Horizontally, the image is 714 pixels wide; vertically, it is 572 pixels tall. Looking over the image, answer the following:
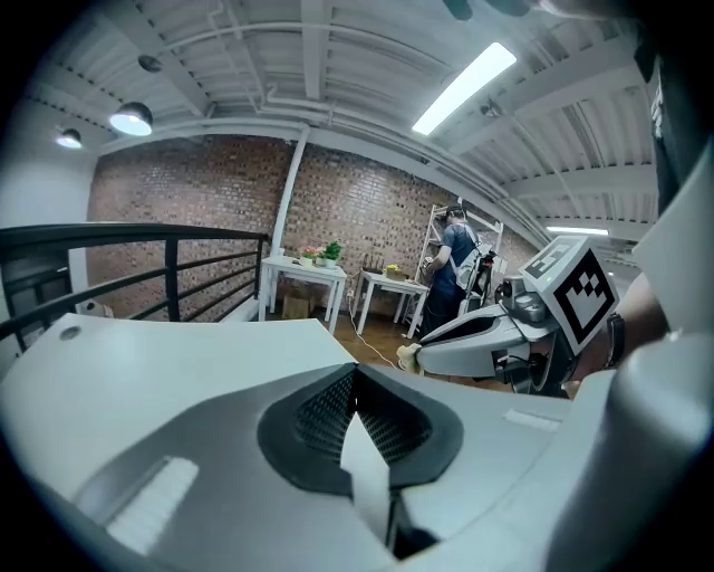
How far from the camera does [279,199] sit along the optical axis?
2.068 m

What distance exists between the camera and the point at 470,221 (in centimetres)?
217.1

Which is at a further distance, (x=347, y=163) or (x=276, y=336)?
(x=347, y=163)

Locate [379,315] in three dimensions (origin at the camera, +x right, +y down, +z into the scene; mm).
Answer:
(353, 513, 2750)

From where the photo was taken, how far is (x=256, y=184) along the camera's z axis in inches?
76.76

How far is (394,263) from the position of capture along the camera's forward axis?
2.601 meters

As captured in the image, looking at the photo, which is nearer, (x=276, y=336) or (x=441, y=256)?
(x=276, y=336)

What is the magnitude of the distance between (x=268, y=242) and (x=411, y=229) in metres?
2.131

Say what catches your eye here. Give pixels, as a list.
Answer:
- brick wall [201,212]

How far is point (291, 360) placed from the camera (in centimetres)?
34.4

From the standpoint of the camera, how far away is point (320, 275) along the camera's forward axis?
5.072 ft

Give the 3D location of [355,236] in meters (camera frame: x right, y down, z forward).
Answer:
(-0.045, -0.696, 2.389)

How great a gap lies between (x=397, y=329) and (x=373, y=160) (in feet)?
8.467

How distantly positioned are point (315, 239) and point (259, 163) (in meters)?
1.389

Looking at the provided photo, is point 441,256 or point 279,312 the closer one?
point 441,256

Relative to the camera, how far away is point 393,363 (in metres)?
1.693

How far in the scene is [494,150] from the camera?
1745 millimetres

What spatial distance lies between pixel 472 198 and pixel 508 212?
4.143 feet
